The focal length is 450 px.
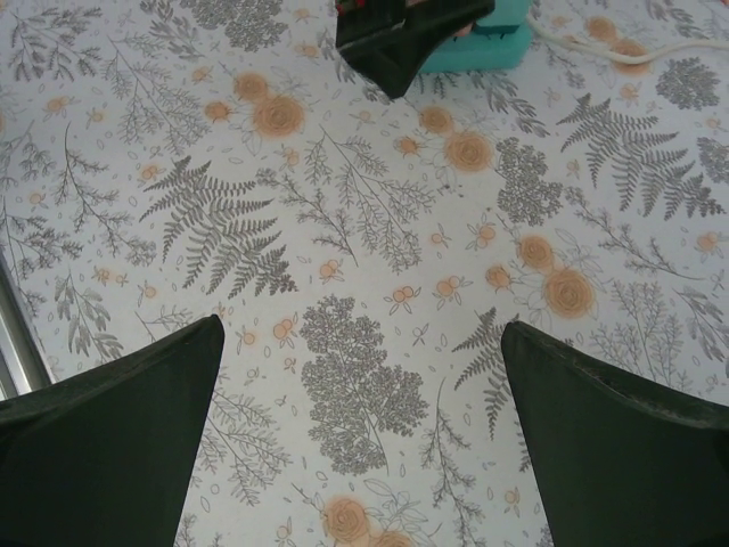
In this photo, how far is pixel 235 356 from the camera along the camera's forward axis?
339mm

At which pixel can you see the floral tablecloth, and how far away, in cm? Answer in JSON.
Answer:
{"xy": [365, 228], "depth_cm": 37.2}

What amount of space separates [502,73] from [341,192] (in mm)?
196

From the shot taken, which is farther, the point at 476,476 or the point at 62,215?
the point at 62,215

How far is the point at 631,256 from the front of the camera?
14.46 inches

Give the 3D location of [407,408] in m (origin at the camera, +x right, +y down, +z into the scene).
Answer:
(0.030, 0.101, 0.329)

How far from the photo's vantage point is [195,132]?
0.398 m

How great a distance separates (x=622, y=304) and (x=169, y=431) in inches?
13.86

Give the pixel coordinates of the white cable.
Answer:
[628, 59]

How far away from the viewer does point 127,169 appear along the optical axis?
1.269ft

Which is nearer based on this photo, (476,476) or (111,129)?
(476,476)

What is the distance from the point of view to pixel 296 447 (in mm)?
320

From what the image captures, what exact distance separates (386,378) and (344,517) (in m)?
0.099

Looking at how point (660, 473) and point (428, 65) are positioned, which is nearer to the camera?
point (660, 473)

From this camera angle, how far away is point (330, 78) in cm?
41.7

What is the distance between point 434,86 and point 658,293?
263 mm

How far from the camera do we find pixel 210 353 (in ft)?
0.454

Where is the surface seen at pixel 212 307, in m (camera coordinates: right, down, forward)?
(-0.121, 0.028, 0.351)

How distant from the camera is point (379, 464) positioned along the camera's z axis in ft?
1.042
